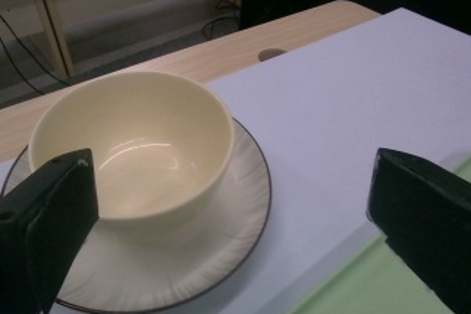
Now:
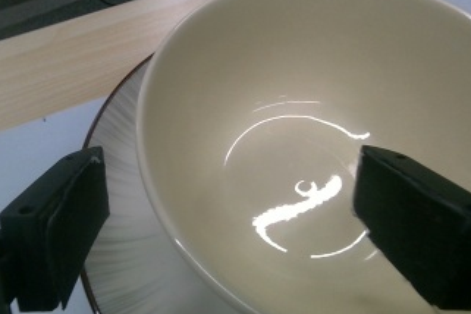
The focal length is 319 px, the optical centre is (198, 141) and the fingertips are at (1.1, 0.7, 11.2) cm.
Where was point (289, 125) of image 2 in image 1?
[136, 154]
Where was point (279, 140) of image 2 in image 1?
[129, 164]
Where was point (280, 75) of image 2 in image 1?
[123, 123]
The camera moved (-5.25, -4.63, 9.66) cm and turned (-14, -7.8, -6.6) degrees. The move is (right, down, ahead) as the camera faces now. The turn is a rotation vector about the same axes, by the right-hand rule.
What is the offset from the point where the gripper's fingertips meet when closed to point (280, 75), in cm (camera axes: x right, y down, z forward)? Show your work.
Match in image 1: (123, 123)
Lens distortion: small
Corrected for the turn = (123, 123) rotated by (14, 7.8, 6.6) degrees = (173, 37)
Parallax in x = 173 - 280 = -107 px
Pixels from centre = 173 - 198 = -25 px
Depth = (focal length * move right - pixels from centre * move ahead) / parallax = (319 * (-5.25) - (-25) * 9.66) / (-107) = (-1674.75 - (-241.5)) / (-107) = -1433.25 / (-107) = 13.4 cm
Right of the camera = (x - centre x) * depth / focal length = (280 - 198) * 13.4 / 319 = 3.4 cm
Down from the camera = (y - centre y) * depth / focal length = (75 - 141) * 13.4 / 319 = -2.8 cm
Offset = (right, down, depth) - fingertips = (3.4, -2.8, 13.4) - (1.1, 0.7, 11.2) = (2.3, -3.5, 2.2) cm
Would the fingertips close on that exact spot? no
